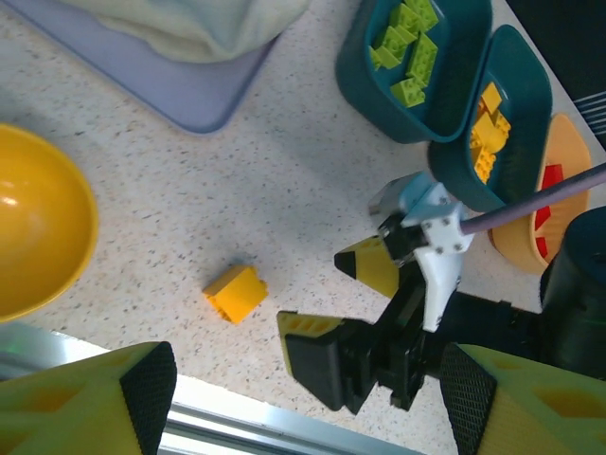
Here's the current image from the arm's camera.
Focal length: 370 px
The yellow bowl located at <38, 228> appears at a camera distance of 24.6 centimeters.
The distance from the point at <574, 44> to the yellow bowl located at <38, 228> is 82.5 centimeters.
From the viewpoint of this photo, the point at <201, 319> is 31.5 centimeters away.
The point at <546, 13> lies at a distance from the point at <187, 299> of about 71.9 centimeters.
